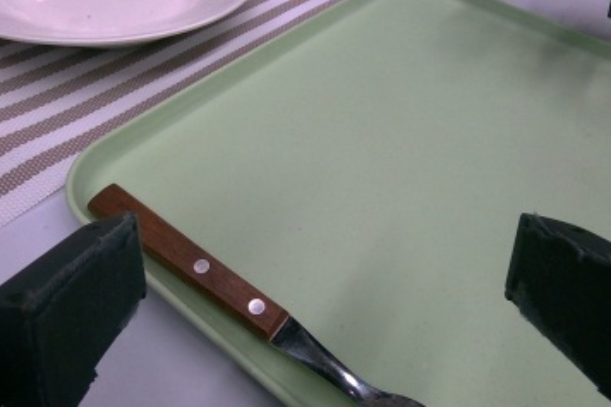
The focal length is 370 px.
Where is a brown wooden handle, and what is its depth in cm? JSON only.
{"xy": [169, 248], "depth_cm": 15.5}
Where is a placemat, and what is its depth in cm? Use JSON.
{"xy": [28, 100], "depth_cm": 20.9}
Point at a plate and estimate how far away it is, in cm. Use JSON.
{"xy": [52, 19], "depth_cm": 24.9}
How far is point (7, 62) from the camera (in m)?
0.227
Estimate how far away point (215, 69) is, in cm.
24.9
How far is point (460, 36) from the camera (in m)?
0.311
